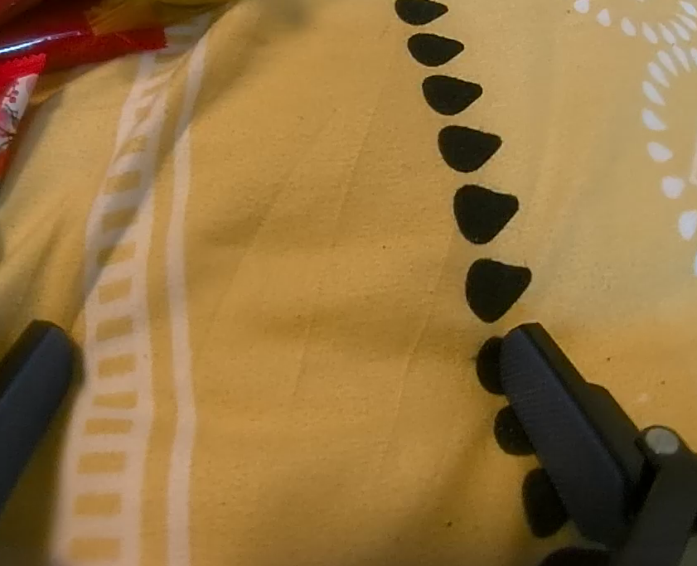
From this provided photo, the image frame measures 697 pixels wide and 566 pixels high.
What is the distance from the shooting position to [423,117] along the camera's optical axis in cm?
12.6

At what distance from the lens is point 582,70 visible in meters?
0.14

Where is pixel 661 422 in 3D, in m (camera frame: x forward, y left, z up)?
(0.098, -0.072, -0.035)

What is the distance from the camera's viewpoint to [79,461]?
0.277 ft

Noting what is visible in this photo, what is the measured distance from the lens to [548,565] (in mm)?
83

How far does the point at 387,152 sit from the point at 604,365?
2.84 inches

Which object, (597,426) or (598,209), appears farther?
(598,209)

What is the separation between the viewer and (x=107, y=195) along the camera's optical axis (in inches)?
4.21

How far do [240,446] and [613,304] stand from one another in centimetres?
8.6

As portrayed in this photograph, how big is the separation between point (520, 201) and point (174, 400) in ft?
0.29

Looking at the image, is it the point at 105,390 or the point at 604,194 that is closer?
the point at 105,390

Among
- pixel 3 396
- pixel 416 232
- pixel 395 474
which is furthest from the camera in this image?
pixel 416 232

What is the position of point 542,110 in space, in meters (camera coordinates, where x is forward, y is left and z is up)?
(0.129, -0.056, 0.046)

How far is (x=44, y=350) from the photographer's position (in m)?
0.08

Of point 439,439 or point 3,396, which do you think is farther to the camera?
point 439,439

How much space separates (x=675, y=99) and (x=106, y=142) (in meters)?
0.17

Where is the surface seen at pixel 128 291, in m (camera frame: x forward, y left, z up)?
(0.100, 0.046, -0.003)

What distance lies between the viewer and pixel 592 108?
5.13 inches

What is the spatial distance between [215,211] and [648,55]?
0.15 metres

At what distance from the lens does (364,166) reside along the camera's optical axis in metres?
0.12

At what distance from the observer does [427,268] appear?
0.11 metres

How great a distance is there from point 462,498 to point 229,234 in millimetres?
73

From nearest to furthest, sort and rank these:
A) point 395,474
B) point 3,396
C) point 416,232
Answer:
point 3,396 < point 395,474 < point 416,232
